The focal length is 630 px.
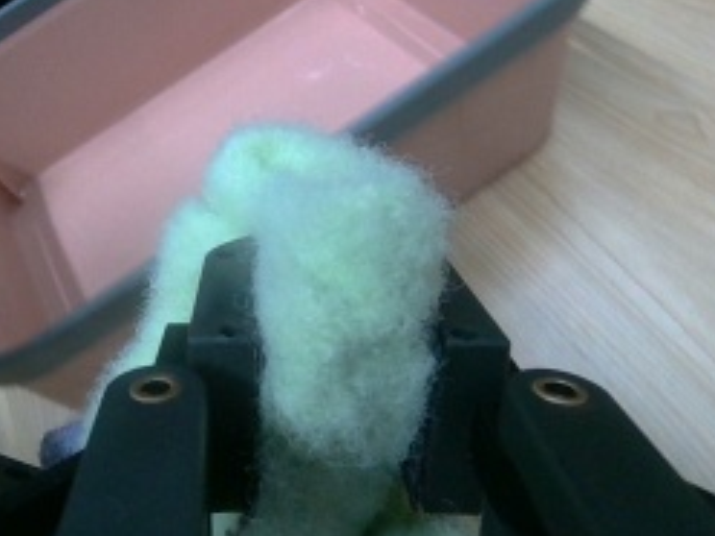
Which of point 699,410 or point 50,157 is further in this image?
point 50,157

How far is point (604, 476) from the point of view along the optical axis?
0.200 feet

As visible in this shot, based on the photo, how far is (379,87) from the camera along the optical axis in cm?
31.9

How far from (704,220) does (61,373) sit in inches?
9.43

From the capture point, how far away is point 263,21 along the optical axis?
0.36m

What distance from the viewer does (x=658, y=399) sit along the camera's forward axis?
0.23m

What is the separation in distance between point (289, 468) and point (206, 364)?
1.8cm

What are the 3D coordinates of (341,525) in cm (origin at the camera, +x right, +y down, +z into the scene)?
(-0.2, 3.4, 8.3)

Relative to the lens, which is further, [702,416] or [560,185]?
[560,185]

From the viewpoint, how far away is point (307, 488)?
8.1cm

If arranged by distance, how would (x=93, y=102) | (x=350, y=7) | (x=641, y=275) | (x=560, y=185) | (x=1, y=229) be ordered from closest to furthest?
(x=641, y=275), (x=560, y=185), (x=1, y=229), (x=93, y=102), (x=350, y=7)

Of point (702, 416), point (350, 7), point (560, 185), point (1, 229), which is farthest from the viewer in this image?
point (350, 7)

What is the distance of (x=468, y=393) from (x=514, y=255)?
0.19m

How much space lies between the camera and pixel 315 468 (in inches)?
3.16

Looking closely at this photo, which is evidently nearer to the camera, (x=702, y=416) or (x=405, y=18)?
(x=702, y=416)

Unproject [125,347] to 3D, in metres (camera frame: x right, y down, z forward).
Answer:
(-0.077, 0.026, 0.199)

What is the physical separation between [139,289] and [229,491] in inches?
4.53

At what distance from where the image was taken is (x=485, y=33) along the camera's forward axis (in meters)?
0.20

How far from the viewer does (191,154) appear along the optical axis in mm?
321

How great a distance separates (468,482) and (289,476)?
2.3 cm

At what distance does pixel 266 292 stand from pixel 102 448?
0.03 meters

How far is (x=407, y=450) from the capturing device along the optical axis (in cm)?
8.4

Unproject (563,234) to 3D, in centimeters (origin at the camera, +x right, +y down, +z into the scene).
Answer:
(8.0, -1.3, 26.4)
